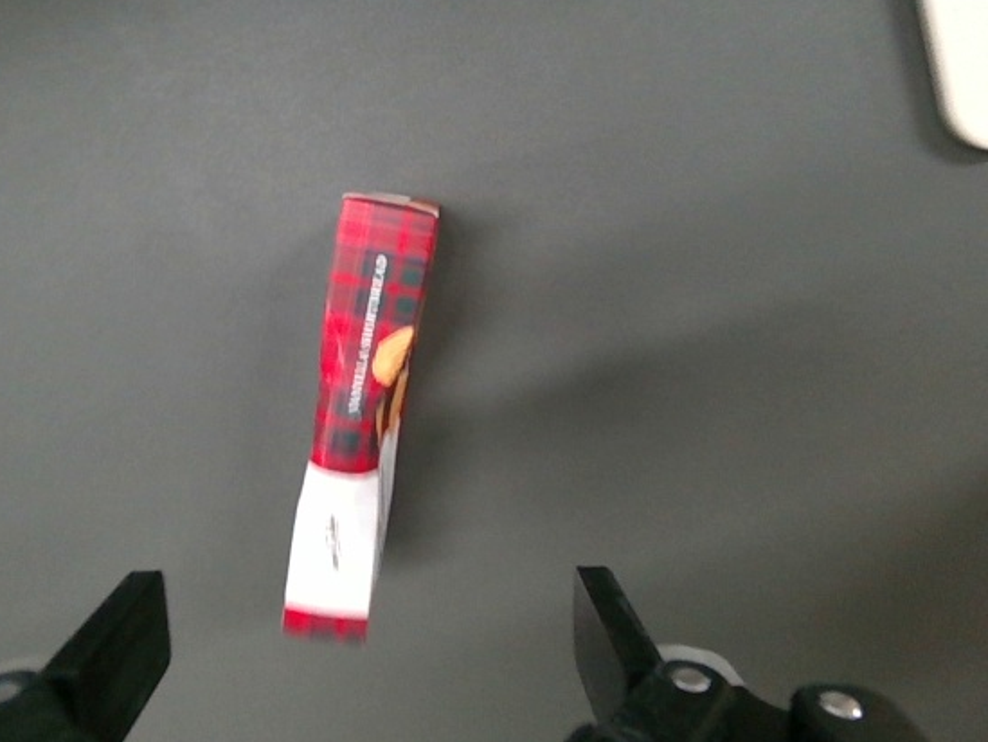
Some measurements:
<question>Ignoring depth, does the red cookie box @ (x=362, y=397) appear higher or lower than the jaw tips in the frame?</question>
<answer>The red cookie box @ (x=362, y=397) is higher in the frame.</answer>
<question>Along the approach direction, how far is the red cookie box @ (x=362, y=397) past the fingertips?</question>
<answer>145mm from the fingertips.</answer>
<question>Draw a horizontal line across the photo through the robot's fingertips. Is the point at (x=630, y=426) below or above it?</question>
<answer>The point at (x=630, y=426) appears above the robot's fingertips in the photo.</answer>
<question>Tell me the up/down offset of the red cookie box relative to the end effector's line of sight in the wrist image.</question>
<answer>Just 8mm up.</answer>
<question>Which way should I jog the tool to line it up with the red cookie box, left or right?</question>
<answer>Hmm, left.</answer>
